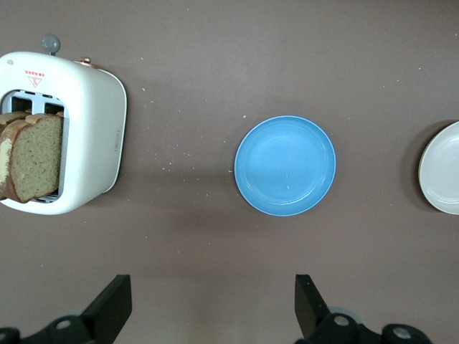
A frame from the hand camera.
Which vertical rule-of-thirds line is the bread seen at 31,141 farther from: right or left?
right
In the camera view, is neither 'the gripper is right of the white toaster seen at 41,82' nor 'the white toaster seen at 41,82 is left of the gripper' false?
yes
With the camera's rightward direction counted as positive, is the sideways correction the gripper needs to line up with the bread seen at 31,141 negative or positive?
negative
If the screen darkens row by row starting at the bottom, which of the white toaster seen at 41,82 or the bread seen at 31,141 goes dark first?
the bread
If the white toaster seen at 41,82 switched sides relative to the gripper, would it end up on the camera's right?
yes
